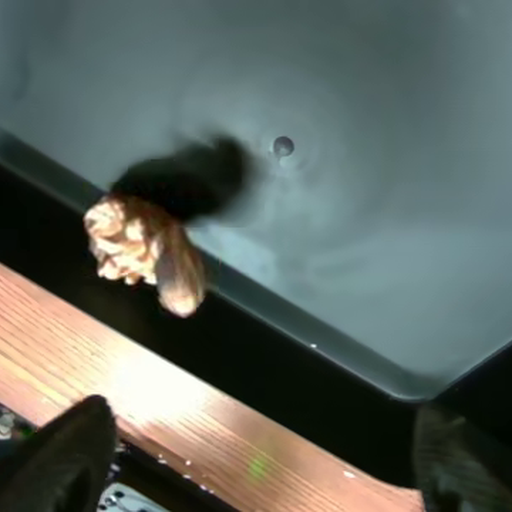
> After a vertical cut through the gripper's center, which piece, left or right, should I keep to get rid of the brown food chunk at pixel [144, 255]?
right
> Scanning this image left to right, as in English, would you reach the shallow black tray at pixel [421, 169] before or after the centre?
after
